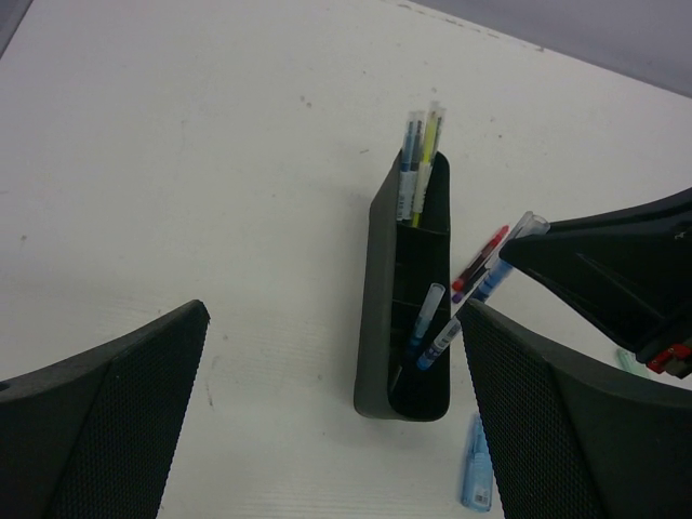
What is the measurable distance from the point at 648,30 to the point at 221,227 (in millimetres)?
725

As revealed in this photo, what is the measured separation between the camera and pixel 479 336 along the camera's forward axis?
0.436ft

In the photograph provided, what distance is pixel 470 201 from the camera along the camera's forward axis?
0.511 meters

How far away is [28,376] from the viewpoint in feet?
0.281

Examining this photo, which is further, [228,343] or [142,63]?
[142,63]

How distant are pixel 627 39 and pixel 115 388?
85.7 centimetres

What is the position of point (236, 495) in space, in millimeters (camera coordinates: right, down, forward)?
(-94, 187, 336)

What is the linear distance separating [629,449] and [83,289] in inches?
15.88

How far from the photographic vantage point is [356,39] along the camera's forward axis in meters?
0.558

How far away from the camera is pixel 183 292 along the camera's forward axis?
1.250ft

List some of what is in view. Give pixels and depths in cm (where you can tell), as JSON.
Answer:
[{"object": "red pen", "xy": [483, 252]}, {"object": "white-capped blue pen", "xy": [429, 308], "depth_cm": 32.3}]

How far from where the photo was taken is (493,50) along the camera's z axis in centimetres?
63.1

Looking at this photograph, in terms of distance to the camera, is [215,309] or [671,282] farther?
[215,309]

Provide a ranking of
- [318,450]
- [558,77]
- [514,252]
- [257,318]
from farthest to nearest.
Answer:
[558,77], [257,318], [318,450], [514,252]

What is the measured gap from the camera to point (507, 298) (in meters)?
0.475

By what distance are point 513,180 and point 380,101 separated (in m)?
0.199

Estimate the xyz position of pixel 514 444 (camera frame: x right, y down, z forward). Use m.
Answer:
(0.040, 0.045, 0.103)

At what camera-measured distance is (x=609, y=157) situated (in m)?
0.615
